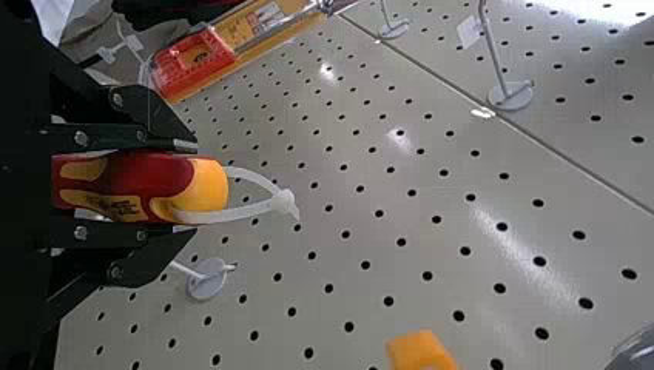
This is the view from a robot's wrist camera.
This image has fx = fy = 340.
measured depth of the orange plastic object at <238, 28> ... 33.5 centimeters
